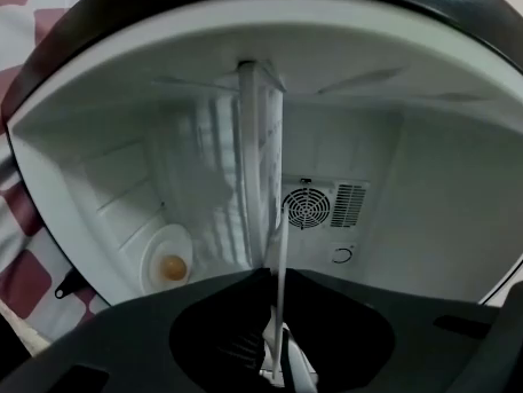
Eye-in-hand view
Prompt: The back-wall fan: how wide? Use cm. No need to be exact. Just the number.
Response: 7

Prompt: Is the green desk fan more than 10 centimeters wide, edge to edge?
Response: not visible

